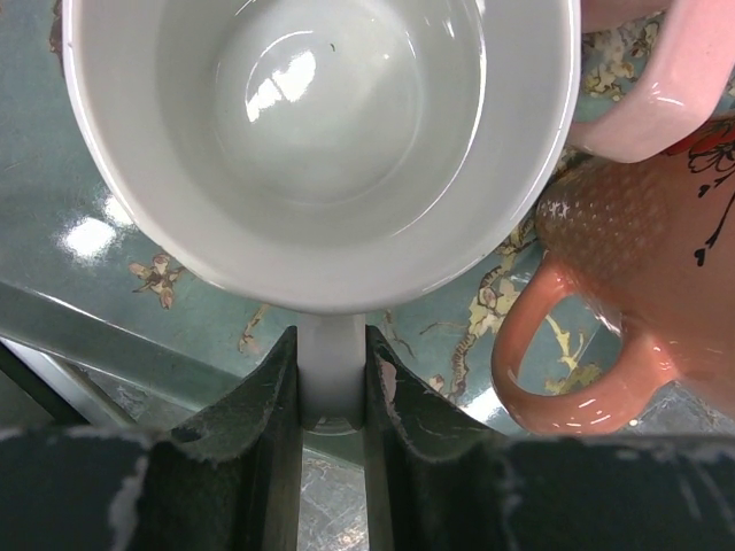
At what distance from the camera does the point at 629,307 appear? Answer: around 13.0 cm
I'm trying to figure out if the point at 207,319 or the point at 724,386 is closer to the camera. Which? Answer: the point at 724,386
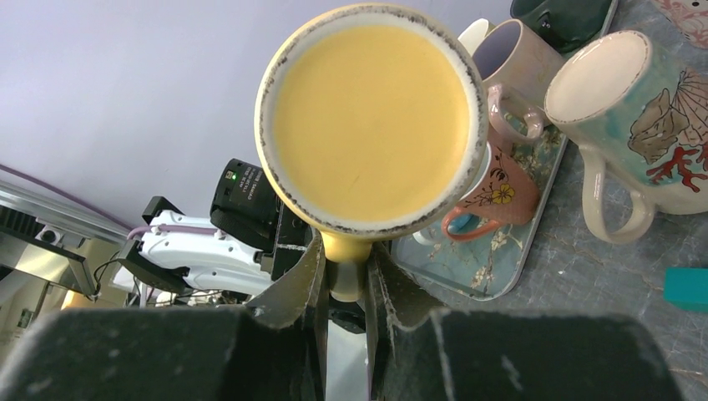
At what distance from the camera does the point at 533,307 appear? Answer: around 37.5 cm
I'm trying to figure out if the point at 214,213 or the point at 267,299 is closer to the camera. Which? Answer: the point at 267,299
